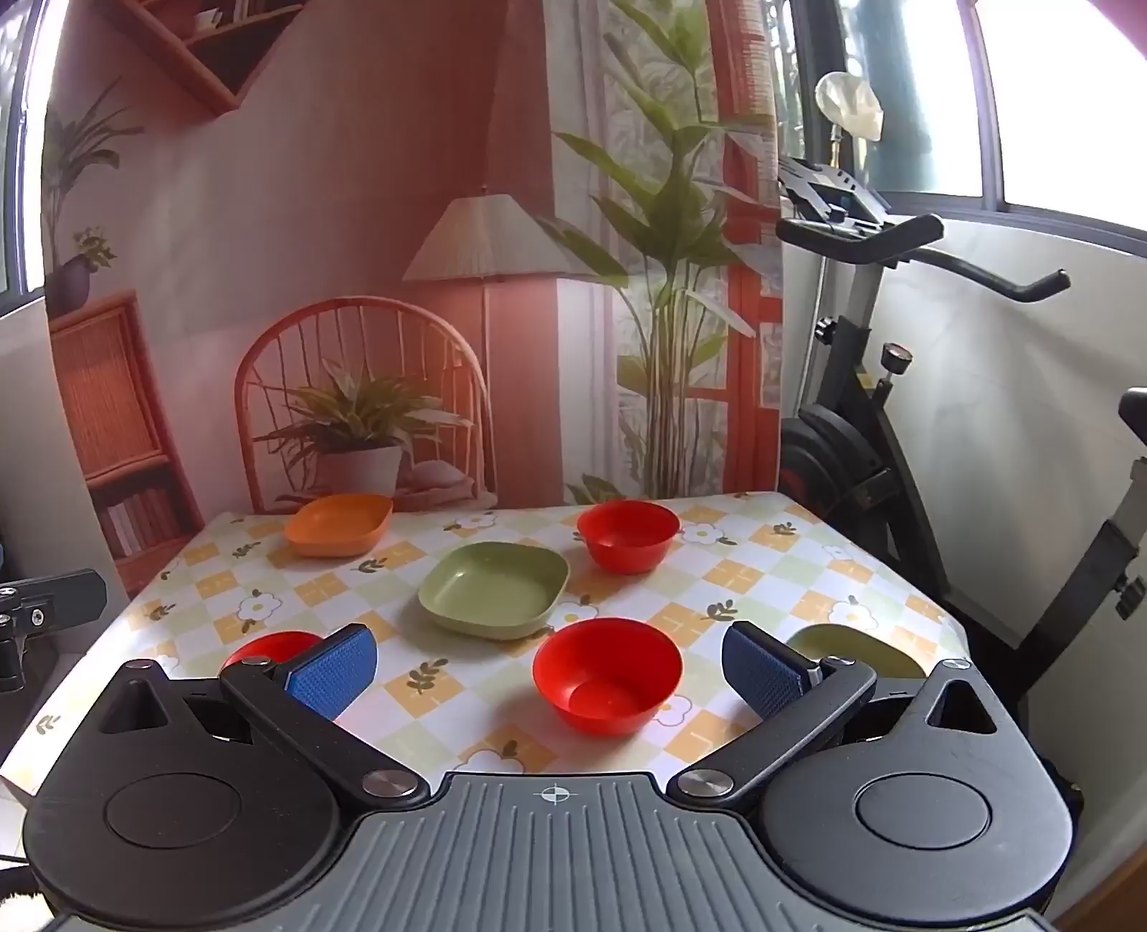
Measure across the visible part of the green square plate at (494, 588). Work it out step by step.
True size ~ 14.5 cm
Edges: (424, 581), (558, 599)
Apparent size = sqrt((558 - 424)**2 + (599 - 581)**2) = 135 px
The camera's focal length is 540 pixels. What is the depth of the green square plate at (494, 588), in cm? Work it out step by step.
Depth = focal length * true size / apparent size = 540 * 14.5 / 135 = 58.0 cm
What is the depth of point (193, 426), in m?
0.740
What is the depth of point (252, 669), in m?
0.082
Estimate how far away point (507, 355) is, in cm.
80.0
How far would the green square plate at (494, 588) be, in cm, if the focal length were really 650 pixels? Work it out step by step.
Depth = focal length * true size / apparent size = 650 * 14.5 / 135 = 69.8 cm
